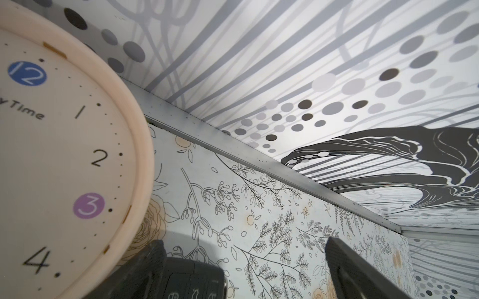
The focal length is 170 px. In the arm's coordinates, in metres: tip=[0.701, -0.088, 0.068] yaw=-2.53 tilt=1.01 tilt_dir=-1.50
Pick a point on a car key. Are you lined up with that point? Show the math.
Car key: at (192, 280)
Spot straight below the gripper: (199, 237)
Offset right in the image ≈ -0.012 m
Offset up in the image ≈ -0.021 m
Image right, in the arm's axes = (cos(yaw), sin(yaw)) = (cos(-2.53), sin(-2.53)) = (-0.819, -0.574)
Image up, in the arm's axes = (-sin(yaw), cos(yaw)) = (0.574, -0.819)
Move = offset right * image right + offset up * image up = -0.012 * (-0.819, -0.574) + (-0.021) * (0.574, -0.819) = (-0.002, 0.024) m
Target = tip + move = (0.701, -0.088) + (-0.002, 0.024) = (0.699, -0.064) m
Distance to move = sqrt((-0.002)^2 + 0.024^2) = 0.024 m
Lined up (within 0.02 m)? 0.024 >= 0.02, so no
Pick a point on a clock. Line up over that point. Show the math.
Clock: at (65, 155)
Spot straight below the gripper: (199, 237)
Offset right in the image ≈ -0.084 m
Offset up in the image ≈ 0.041 m
Image right, in the arm's axes = (cos(yaw), sin(yaw)) = (cos(-2.53), sin(-2.53)) = (-0.819, -0.574)
Image up, in the arm's axes = (-sin(yaw), cos(yaw)) = (0.574, -0.819)
Move = offset right * image right + offset up * image up = -0.084 * (-0.819, -0.574) + 0.041 * (0.574, -0.819) = (0.092, 0.015) m
Target = tip + move = (0.701, -0.088) + (0.092, 0.015) = (0.793, -0.073) m
Distance to move = sqrt(0.092^2 + 0.015^2) = 0.093 m
Already lined up (within 0.02 m)? 0.093 >= 0.02, so no
